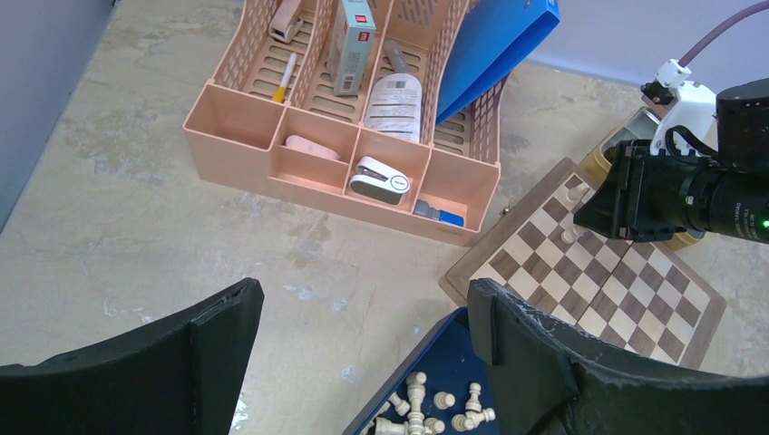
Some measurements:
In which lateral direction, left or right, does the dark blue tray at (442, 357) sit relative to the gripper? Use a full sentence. To bring the tool in line with the dark blue tray, nudge it right.
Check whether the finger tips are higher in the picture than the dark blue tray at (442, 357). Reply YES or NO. YES.
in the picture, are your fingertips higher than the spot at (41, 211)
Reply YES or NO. NO.
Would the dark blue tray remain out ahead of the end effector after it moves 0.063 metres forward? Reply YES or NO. YES.
